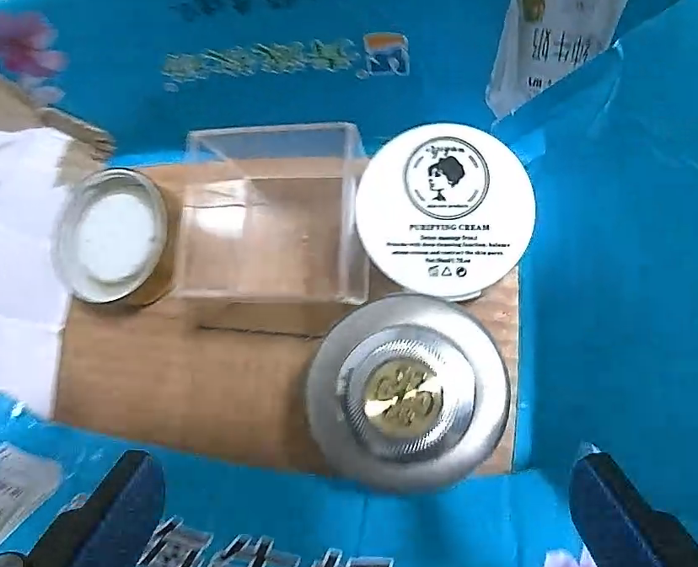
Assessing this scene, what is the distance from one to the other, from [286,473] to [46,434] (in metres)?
0.14

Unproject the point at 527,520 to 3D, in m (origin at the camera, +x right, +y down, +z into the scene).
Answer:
(0.071, 0.094, 0.183)

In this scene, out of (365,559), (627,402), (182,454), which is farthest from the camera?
(182,454)

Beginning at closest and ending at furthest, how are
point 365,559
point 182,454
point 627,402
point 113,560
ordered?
point 113,560, point 627,402, point 365,559, point 182,454

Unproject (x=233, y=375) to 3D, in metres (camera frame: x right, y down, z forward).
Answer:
(-0.056, 0.044, 0.244)

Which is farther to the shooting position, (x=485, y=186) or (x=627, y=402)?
(x=485, y=186)

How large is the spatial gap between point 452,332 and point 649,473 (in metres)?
0.09

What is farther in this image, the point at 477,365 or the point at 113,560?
the point at 477,365

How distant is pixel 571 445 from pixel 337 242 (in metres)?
0.14

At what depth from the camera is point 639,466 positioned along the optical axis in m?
0.15

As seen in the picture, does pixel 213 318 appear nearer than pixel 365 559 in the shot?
No

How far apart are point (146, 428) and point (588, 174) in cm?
23.8

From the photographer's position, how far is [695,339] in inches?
5.24

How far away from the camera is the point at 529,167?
221 mm

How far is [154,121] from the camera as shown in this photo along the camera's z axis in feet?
0.77

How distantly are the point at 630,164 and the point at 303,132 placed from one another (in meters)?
0.13

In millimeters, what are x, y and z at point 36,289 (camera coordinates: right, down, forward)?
(-171, 1, 248)

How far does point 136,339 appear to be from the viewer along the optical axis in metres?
0.25

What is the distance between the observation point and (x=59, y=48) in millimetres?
189

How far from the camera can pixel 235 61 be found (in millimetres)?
197

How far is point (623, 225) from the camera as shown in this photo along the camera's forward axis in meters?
0.17

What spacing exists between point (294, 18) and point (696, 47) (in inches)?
5.62

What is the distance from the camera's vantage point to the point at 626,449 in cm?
15.5
